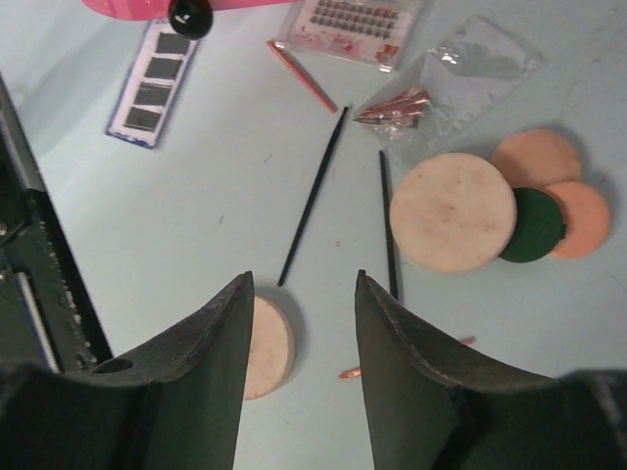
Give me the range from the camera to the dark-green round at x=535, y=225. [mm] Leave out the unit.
286
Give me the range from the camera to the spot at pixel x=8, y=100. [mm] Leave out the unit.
529
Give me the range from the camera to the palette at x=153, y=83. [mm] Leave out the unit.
445
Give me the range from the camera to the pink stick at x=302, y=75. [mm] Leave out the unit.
385
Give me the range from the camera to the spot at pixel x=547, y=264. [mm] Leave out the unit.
298
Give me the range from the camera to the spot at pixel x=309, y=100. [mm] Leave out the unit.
381
